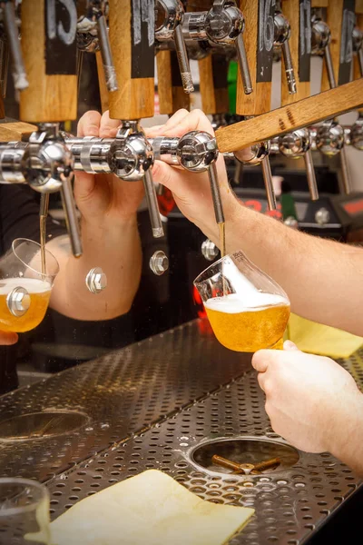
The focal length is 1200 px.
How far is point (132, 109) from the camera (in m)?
1.184
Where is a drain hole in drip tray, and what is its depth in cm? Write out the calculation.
Position in the image: (244, 453)
Endpoints: (191, 454), (298, 454)
Size in the image = 298 - 191 = 107 px
Actual size ≈ 12.0 cm
Distance from the camera = focal length × actual size / size in the image = 1200 × 12.0 / 107 = 134.6 cm
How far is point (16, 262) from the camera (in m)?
1.353
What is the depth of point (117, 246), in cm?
161.2
